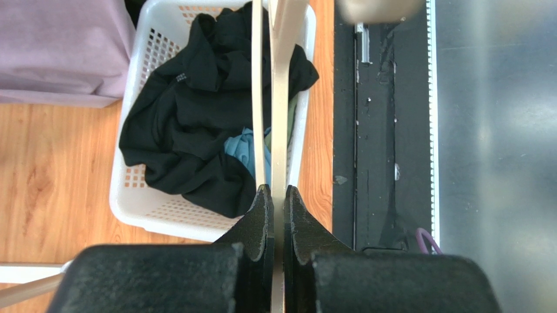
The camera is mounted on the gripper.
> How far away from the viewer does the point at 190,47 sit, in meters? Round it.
0.33
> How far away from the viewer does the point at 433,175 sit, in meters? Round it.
0.45
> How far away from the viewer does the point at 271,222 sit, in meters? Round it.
0.10
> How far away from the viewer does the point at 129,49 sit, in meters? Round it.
0.41
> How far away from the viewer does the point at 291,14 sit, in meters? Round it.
0.10
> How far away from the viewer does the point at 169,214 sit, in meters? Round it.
0.41
